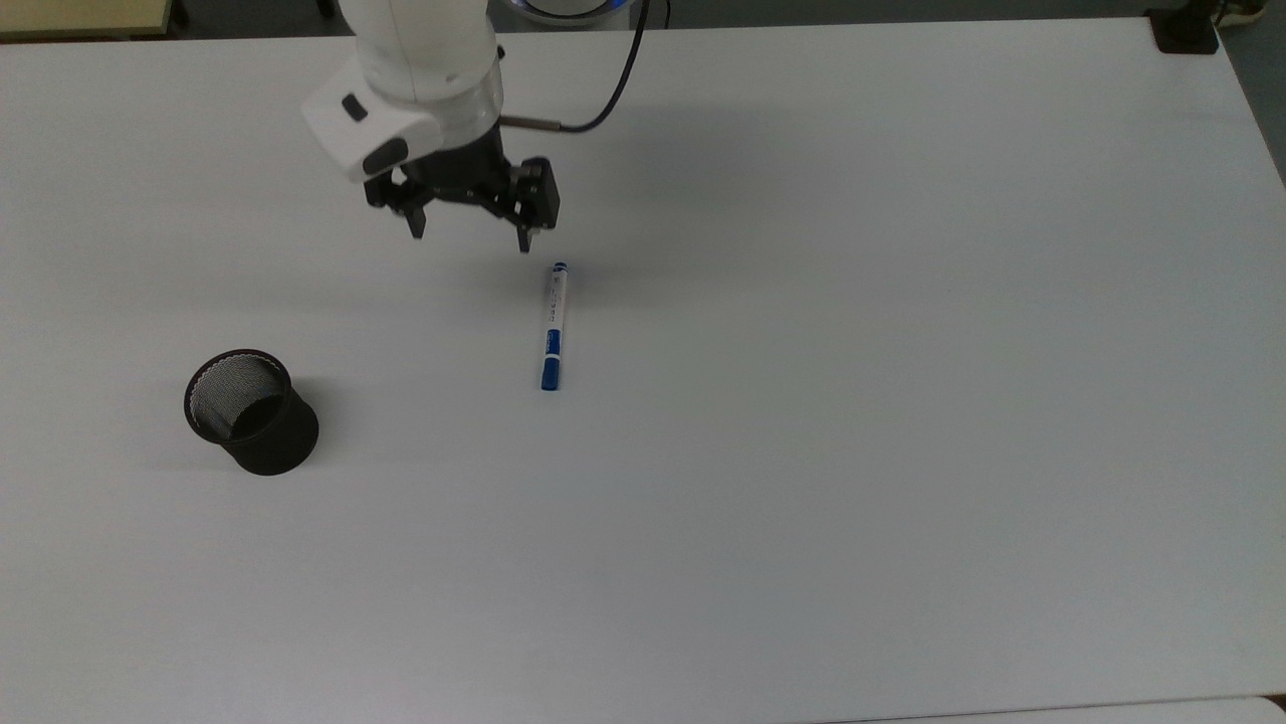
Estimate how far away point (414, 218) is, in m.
0.743
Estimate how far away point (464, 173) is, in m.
0.636
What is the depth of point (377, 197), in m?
0.715
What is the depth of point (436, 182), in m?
0.643
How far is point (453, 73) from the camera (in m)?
0.546
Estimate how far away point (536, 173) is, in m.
0.677
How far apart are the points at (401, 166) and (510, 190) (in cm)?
8.5
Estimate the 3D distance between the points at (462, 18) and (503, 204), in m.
0.211
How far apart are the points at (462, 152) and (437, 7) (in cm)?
13.2
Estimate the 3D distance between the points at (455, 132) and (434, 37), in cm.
8.2
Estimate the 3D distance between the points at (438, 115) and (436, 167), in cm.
6.5
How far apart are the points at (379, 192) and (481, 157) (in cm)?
12.0
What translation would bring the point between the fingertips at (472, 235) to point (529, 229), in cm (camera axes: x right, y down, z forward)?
5.3, 0.0, -3.2
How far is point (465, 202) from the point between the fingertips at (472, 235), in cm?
6.6
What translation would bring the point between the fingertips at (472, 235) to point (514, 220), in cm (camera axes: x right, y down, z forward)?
4.4, -0.5, -5.1
